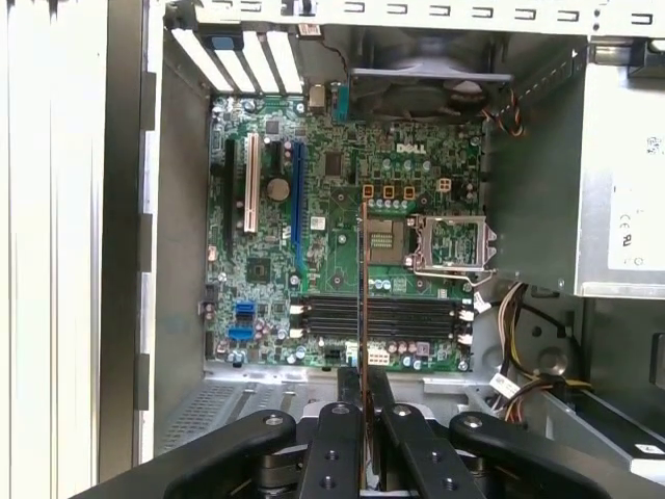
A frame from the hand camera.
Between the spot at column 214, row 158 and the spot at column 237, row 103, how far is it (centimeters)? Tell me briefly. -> ~5.4 cm
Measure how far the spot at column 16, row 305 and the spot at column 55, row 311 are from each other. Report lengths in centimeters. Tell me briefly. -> roughly 4.0 cm
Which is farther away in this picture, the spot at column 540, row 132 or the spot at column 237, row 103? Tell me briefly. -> Probably the spot at column 237, row 103.
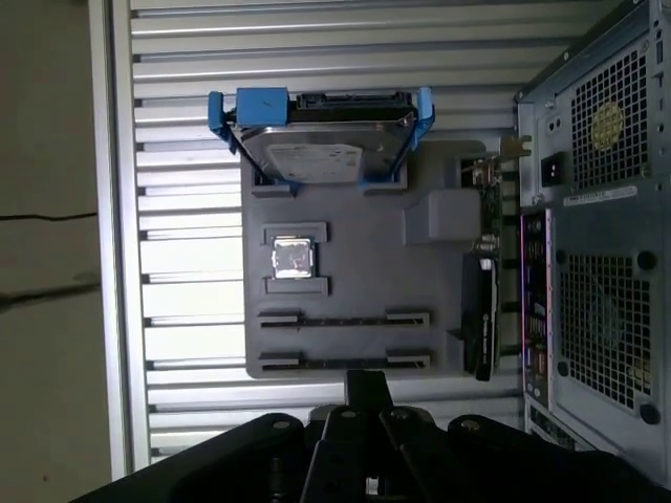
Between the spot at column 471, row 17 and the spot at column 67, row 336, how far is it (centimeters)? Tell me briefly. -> ~126.1 cm
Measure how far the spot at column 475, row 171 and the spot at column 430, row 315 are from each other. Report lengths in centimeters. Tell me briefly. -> roughly 13.0 cm
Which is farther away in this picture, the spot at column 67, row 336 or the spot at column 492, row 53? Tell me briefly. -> Probably the spot at column 67, row 336.
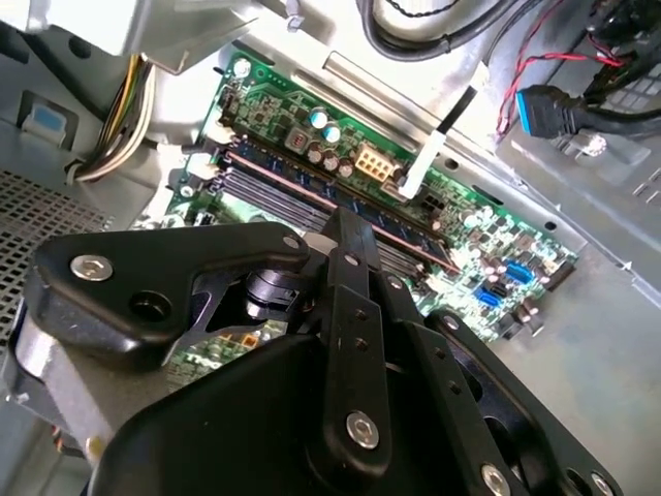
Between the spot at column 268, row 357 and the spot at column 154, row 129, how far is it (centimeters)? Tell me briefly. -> ~18.1 cm
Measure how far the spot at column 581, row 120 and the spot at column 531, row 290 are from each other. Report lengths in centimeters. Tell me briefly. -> roughly 14.6 cm
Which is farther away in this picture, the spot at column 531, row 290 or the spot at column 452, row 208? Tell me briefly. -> Probably the spot at column 531, row 290.
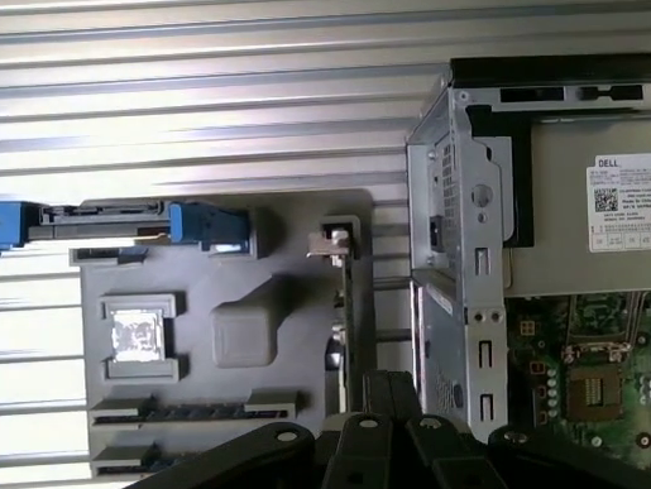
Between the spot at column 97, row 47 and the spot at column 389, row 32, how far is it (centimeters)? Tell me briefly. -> ~22.0 cm
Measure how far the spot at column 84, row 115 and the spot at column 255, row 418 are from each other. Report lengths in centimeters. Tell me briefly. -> roughly 25.8 cm
